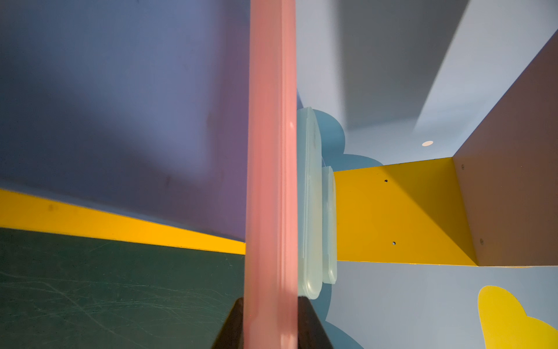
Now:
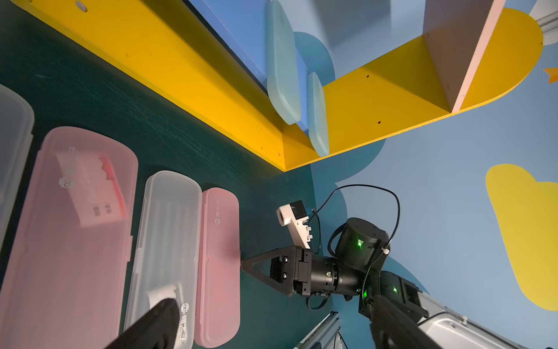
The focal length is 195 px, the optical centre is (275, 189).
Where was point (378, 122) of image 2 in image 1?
[393, 242]
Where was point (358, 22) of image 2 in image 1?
[383, 117]
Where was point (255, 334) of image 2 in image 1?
out of view
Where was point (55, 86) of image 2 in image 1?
out of view
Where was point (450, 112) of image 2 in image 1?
[476, 264]
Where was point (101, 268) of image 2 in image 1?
out of view
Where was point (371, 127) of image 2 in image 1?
[384, 246]
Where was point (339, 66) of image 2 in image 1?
[350, 145]
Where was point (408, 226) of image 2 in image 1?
[394, 327]
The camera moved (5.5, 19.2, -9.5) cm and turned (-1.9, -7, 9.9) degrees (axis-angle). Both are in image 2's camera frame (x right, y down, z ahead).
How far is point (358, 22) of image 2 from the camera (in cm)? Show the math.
In image 1: (383, 117)
Lens distortion: small, but non-square pixels can throw off triangulation
Depth ≈ 50.9 cm
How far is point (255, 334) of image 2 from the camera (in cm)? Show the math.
In image 1: out of view, so can't triangulate
Depth ≈ 36.1 cm
